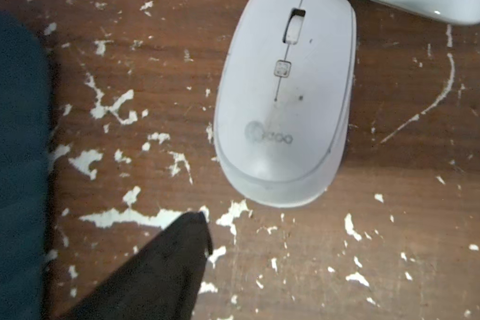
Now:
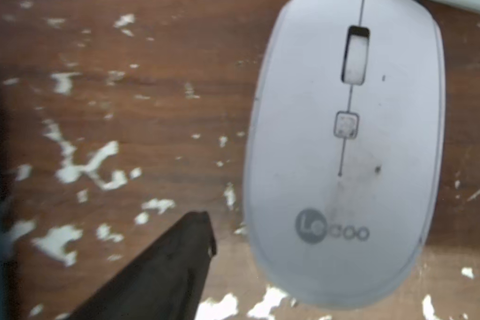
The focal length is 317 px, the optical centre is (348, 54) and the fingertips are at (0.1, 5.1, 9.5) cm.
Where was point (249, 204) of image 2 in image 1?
[216, 121]
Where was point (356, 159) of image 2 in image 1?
[287, 90]
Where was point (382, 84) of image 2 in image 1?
[309, 44]
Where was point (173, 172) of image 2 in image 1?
[171, 113]
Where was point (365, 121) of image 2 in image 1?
[295, 66]
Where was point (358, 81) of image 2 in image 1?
[293, 42]
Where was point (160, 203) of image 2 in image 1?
[160, 136]
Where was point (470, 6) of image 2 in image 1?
out of view
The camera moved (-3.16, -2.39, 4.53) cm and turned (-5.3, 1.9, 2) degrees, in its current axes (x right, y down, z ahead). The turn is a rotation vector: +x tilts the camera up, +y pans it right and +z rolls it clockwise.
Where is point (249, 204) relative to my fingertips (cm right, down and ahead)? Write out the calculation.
Same point in image 1: (216, 121)
Lens distortion: small
Corrected for the turn = (216, 121) rotated by (5.3, -1.9, -2) degrees = (208, 96)
Shift in y = 96 - 204 = -108 px
Pixels from centre = 96 - 54 = 42 px
Depth = (focal length * move down - pixels from centre * move ahead) / shift = (317 * (-2.39) - 42 * 4.53) / (-108) = (-757.63 - 190.26) / (-108) = -947.89 / (-108) = 8.8 cm
Right of the camera ≈ -2.8 cm
Down from the camera ≈ 3.9 cm
Offset = (right, down, depth) - fingertips = (-2.8, 3.9, 8.8) - (0.1, 5.1, 9.5) = (-2.9, -1.2, -0.7) cm
Between the fingers? maybe
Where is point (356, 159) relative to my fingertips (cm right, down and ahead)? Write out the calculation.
Same point in image 1: (287, 90)
Lens distortion: small
Corrected for the turn = (287, 90) rotated by (5.3, -1.9, -2) degrees = (277, 63)
Shift in y = 63 - 159 = -96 px
Pixels from centre = 63 - 54 = 9 px
Depth = (focal length * move down - pixels from centre * move ahead) / shift = (317 * (-2.39) - 9 * 4.53) / (-96) = (-757.63 - 40.77) / (-96) = -798.4 / (-96) = 8.3 cm
Right of the camera ≈ 0.2 cm
Down from the camera ≈ 2.6 cm
Offset = (right, down, depth) - fingertips = (0.2, 2.6, 8.3) - (0.1, 5.1, 9.5) = (0.1, -2.5, -1.2) cm
Between the fingers? no
